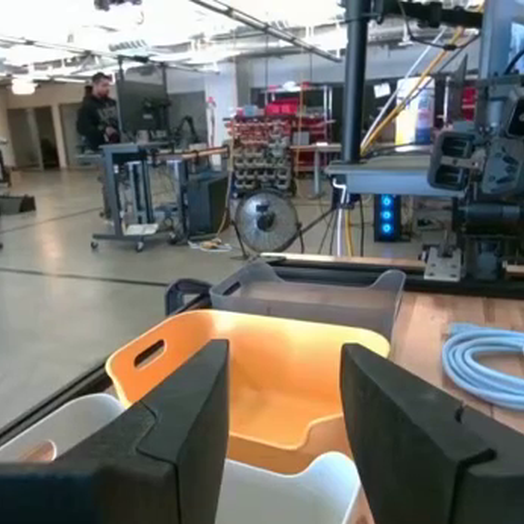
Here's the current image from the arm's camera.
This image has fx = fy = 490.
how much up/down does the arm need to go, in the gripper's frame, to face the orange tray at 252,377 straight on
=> 19 centimeters down
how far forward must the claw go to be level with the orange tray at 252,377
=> 30 centimeters
